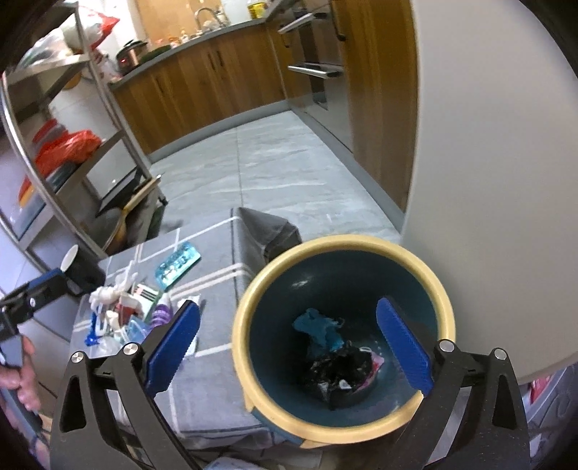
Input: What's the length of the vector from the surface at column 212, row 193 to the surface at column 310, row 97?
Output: roughly 650 millimeters
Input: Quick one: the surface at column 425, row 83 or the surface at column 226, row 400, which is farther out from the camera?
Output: the surface at column 226, row 400
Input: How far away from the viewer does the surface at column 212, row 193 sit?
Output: roughly 946 millimeters
